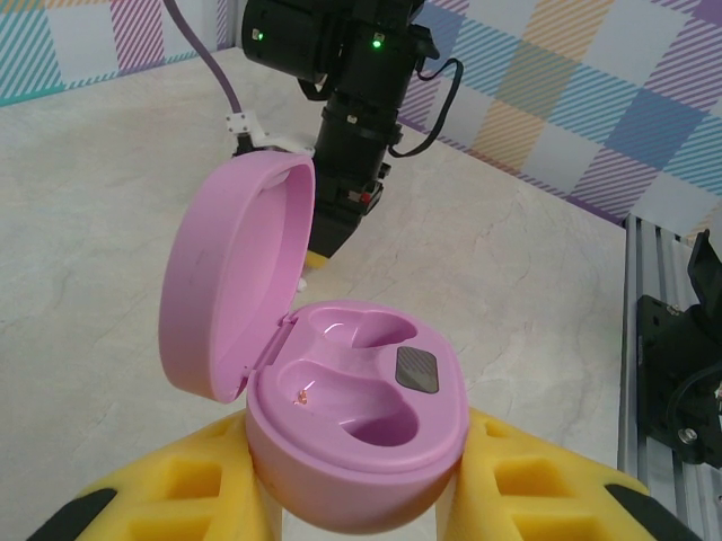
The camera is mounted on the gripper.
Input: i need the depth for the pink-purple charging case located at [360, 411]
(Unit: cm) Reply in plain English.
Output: From where the picture was taken, the pink-purple charging case located at [360, 411] is about 8.0 cm away.
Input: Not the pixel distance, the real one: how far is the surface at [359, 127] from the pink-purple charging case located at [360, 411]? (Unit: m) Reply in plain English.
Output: The actual distance between the surface at [359, 127] and the pink-purple charging case located at [360, 411] is close to 0.286 m.
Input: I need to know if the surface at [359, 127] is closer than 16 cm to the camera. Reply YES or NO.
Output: NO
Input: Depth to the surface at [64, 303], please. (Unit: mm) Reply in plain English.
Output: The estimated depth of the surface at [64, 303] from the camera is 330 mm.
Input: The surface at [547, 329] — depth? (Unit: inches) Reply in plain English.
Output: From the lens, the surface at [547, 329] is about 17.3 in away.
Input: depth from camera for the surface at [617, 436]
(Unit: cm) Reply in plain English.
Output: The camera is separated from the surface at [617, 436] by 36.6 cm.
